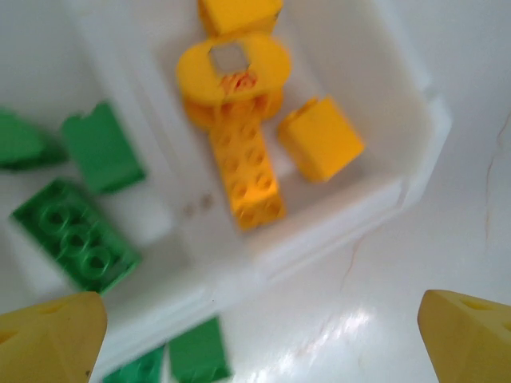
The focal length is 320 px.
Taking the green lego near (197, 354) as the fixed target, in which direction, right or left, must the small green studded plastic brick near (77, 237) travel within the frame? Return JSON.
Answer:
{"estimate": "right"}
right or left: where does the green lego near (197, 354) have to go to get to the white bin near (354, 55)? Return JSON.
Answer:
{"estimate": "right"}
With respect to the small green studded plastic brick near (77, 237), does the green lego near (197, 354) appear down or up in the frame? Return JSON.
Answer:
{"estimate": "down"}
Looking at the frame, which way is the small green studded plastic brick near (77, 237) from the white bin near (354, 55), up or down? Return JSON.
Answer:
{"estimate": "down"}
